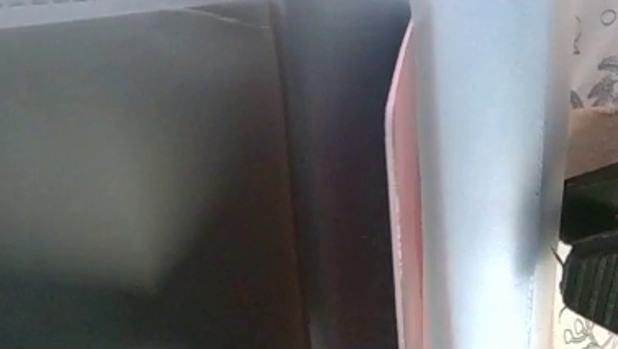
- real distance the surface at [74, 0] to the surface at [348, 189]: 4.9 cm
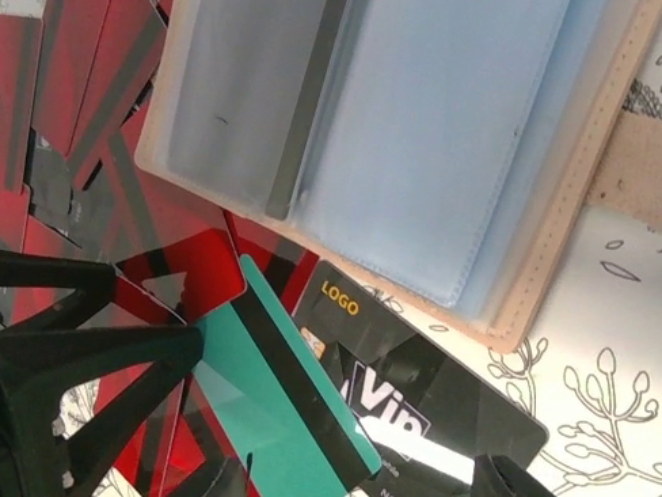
- real distance the surface at [175, 260] to the surface at [109, 414]: 6.1 cm
